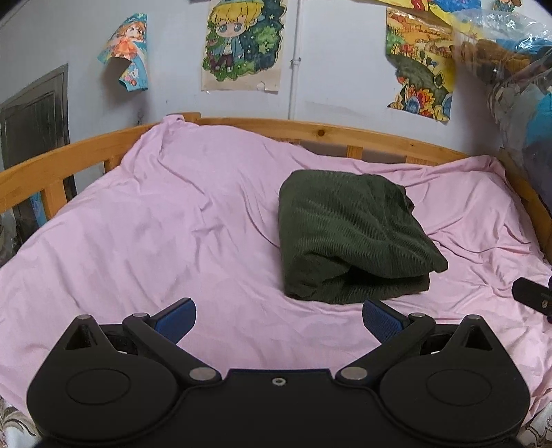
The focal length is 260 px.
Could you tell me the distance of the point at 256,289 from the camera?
0.365 meters

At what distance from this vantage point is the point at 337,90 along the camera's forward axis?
2.311ft

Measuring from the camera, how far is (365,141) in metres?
0.708

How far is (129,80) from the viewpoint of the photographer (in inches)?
21.75

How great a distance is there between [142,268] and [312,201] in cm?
26.4

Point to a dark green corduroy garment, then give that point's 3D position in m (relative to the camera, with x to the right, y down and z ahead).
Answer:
[348, 234], at (0.093, -0.002, 0.333)

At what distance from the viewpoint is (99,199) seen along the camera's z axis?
32.7cm

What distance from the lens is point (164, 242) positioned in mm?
361

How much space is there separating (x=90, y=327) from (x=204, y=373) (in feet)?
0.168

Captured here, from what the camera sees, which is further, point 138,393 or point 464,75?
point 464,75

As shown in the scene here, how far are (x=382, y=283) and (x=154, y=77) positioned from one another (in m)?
0.940

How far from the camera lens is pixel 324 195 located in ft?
1.295

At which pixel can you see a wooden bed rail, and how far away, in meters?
(310,129), 0.712 meters

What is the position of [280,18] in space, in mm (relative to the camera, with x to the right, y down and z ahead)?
(7, -688, 595)

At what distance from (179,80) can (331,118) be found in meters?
0.531

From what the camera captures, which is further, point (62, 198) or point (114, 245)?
point (62, 198)

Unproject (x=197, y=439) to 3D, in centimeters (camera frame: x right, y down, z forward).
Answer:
(-1.6, 4.0, 3.7)

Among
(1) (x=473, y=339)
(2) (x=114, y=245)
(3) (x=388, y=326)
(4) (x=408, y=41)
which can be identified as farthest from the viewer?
(4) (x=408, y=41)

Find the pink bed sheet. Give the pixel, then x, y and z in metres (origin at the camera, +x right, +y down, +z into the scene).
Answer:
(172, 241), at (-0.162, 0.007, 0.372)

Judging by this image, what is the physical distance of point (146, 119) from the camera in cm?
79.0
